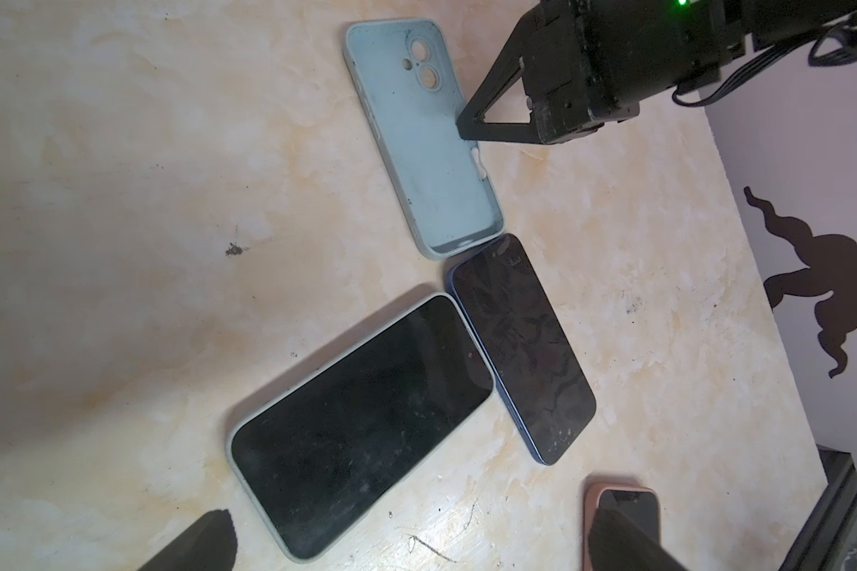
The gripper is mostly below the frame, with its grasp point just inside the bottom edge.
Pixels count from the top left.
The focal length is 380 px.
If the gripper moves 20 centimetres in the direction it points, is it still short of the cased phone at (360,423), or not? -> no
If the gripper moves 10 centimetres in the direction it points, is it still short of the empty case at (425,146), or not? -> yes
If the gripper moves 7.3 centimetres in the direction it points, is it still short of the bare phone at (523,353), or not? -> yes
